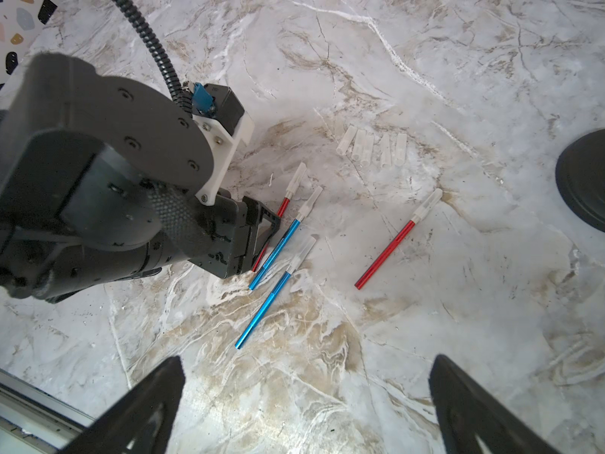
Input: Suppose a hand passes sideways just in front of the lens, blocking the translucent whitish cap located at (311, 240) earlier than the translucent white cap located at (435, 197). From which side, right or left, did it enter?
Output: left
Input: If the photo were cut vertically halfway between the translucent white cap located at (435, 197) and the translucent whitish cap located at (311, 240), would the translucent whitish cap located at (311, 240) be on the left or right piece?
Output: left
